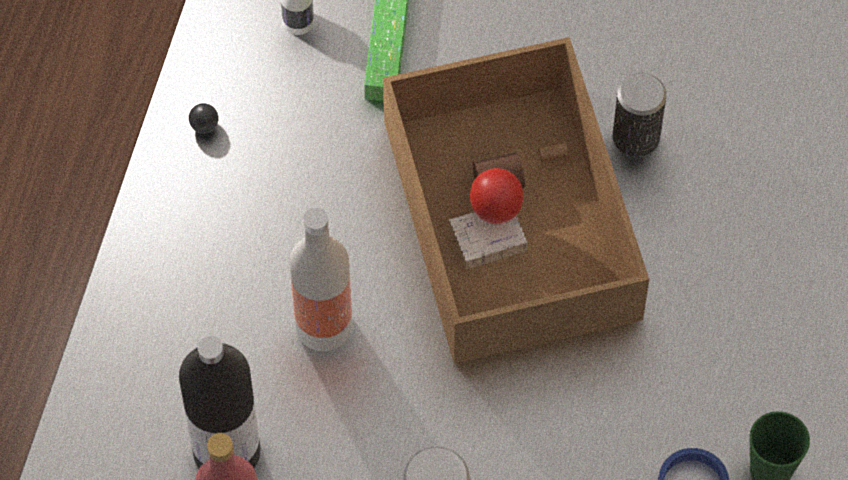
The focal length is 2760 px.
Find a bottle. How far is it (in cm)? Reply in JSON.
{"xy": [219, 399], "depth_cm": 334.9}
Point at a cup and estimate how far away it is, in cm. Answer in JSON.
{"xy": [777, 446], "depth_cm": 355.8}
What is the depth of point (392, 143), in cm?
376.8
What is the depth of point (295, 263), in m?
3.482
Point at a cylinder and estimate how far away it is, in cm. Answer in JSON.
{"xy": [553, 152], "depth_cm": 376.4}
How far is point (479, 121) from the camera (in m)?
3.808
